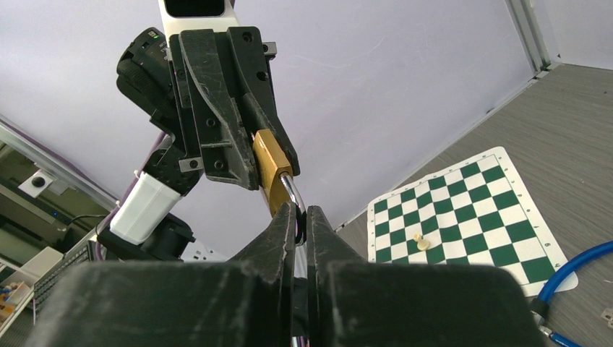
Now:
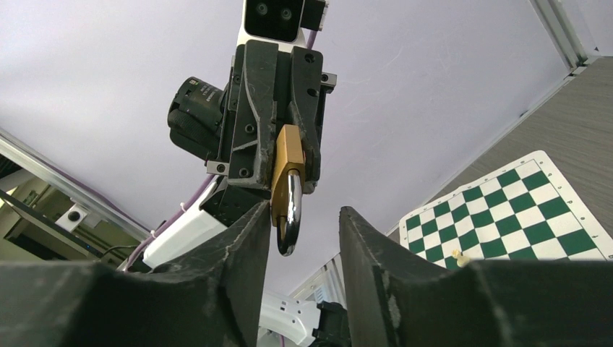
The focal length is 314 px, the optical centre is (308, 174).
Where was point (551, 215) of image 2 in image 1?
[502, 206]
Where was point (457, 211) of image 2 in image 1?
[421, 198]
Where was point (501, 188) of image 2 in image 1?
[462, 179]
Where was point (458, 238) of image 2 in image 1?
[420, 223]
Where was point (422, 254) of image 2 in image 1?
[387, 236]
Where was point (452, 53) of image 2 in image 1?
[430, 47]
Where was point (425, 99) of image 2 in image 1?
[401, 89]
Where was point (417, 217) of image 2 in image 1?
[385, 201]
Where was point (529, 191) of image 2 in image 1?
[486, 184]
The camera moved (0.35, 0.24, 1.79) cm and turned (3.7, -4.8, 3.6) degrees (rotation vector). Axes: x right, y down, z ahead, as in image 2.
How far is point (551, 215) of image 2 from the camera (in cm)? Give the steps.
Same point in image 1: (502, 206)
Lens distortion: small
Without the rotation = (502, 206) rotated by (-3.7, 4.8, -3.6) degrees = (545, 215)
Parallax in x = 545 - 551 = -6 px, too small to triangulate
Depth ≈ 51.7 cm
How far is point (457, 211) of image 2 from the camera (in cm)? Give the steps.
Same point in image 1: (421, 198)
Lens distortion: small
Without the rotation = (421, 198) rotated by (-3.7, 4.8, -3.6) degrees = (455, 211)
Parallax in x = 455 - 457 = -2 px, too small to triangulate
Depth ≈ 67.1 cm
